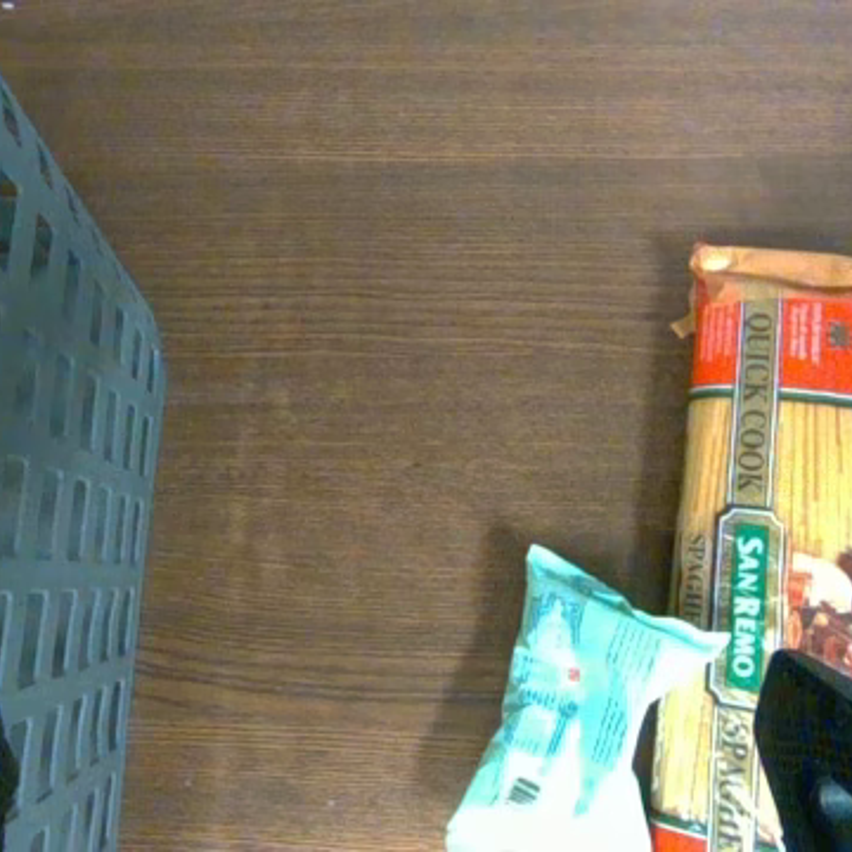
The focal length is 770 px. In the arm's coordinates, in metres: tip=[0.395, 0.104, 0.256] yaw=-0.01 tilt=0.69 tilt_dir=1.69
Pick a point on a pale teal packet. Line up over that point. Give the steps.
Pale teal packet: at (604, 654)
Where the gripper would land: (440, 634)
Offset right in the image ≈ 0.067 m
Offset up in the image ≈ -0.006 m
Image right, in the arm's axes = (cos(yaw), sin(yaw)) = (cos(-0.01), sin(-0.01)) = (1.000, -0.010)
Image up, in the arm's axes = (-sin(yaw), cos(yaw)) = (0.010, 1.000)
Move = offset right * image right + offset up * image up = 0.067 * (1.000, -0.010) + (-0.006) * (0.010, 1.000) = (0.067, -0.007) m
New position = tip + move = (0.395, 0.104) + (0.067, -0.007) = (0.462, 0.097) m
Distance to move = sqrt(0.067^2 + (-0.007)^2) = 0.067 m
Lined up to begin with (within 0.02 m)? 0.067 >= 0.02, so no
